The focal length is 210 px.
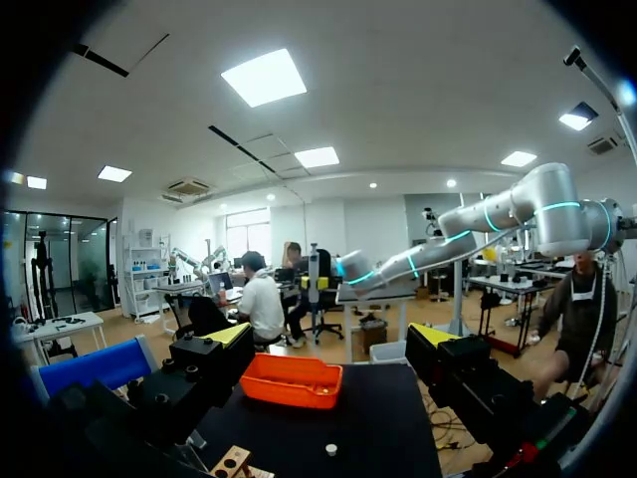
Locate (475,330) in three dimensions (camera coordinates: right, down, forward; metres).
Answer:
(1.995, 1.102, 2.214)

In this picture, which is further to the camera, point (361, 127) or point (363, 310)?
point (363, 310)

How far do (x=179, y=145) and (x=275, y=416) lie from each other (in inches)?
115.07

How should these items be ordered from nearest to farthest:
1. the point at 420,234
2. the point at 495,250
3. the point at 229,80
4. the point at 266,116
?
the point at 229,80, the point at 266,116, the point at 495,250, the point at 420,234

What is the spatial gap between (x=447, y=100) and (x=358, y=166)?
2.137 m

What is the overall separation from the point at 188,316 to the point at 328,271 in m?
1.157

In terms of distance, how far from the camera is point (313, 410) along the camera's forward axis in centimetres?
43.3

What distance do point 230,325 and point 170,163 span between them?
2.688m

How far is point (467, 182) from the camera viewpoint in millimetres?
3962

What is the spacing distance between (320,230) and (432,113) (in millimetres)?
3906

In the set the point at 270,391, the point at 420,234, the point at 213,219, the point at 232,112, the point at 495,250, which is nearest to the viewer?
the point at 270,391

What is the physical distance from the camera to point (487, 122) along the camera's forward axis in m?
1.731

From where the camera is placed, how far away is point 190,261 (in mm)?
2385

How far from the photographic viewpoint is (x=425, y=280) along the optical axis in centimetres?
460.9

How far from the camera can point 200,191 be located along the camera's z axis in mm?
3770

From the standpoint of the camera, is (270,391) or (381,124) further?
(381,124)

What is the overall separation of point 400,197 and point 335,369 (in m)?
5.262

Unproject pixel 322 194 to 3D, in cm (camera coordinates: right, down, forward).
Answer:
(-13.2, -130.7, 496.2)

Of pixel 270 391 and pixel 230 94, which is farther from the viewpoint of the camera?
pixel 230 94

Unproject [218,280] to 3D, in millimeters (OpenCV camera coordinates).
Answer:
(-1222, 347, 2108)

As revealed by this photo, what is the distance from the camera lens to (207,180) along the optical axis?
10.875ft

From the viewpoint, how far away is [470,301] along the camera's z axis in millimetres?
3515

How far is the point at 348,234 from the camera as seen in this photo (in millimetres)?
5281
